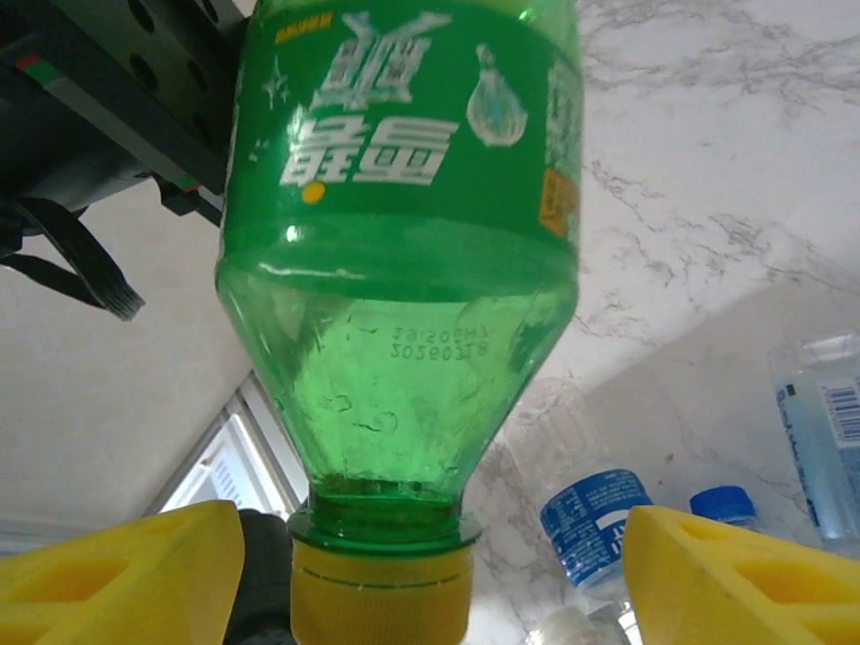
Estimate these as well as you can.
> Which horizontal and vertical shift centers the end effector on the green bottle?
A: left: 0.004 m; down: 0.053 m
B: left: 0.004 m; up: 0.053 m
B
